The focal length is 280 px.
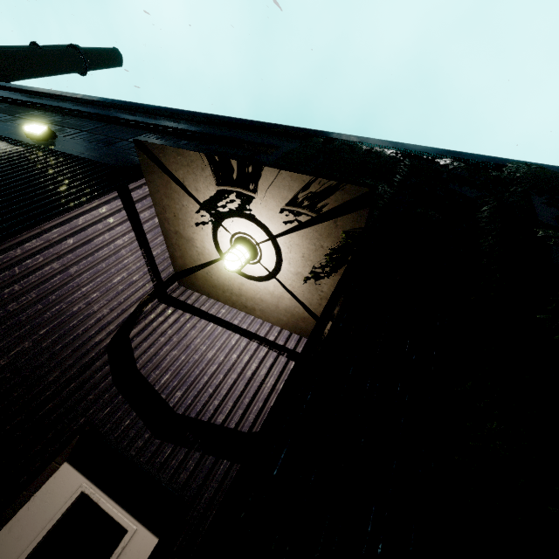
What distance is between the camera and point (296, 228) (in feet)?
10.3

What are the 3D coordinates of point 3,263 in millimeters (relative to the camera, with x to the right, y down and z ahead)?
(-2685, -157, 2715)

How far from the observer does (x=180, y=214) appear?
392 cm

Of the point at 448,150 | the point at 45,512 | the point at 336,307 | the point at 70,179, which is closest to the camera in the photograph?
the point at 336,307

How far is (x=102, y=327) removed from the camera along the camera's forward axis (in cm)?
398

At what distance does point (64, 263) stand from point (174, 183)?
1587mm

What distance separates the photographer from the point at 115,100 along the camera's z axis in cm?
680

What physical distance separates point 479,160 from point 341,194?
2.99 metres

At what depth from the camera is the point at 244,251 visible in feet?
11.7

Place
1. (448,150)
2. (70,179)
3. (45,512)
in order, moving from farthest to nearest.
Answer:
(448,150)
(70,179)
(45,512)

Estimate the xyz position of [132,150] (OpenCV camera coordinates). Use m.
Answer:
(-2.66, -2.33, 5.05)

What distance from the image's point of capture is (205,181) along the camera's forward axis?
131 inches

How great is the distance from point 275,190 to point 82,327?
3.09m

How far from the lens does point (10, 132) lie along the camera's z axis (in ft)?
17.3

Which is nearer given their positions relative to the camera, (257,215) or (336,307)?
(336,307)

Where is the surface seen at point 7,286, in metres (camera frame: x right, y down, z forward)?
(-2.73, 0.07, 2.81)

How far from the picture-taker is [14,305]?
2.91m

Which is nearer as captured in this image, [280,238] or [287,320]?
[280,238]

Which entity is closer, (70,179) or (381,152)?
(70,179)

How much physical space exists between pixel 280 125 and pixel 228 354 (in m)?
4.29

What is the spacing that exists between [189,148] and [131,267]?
1954 mm

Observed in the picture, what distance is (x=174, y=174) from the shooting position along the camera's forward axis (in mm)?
3512

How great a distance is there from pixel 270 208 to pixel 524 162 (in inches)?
152
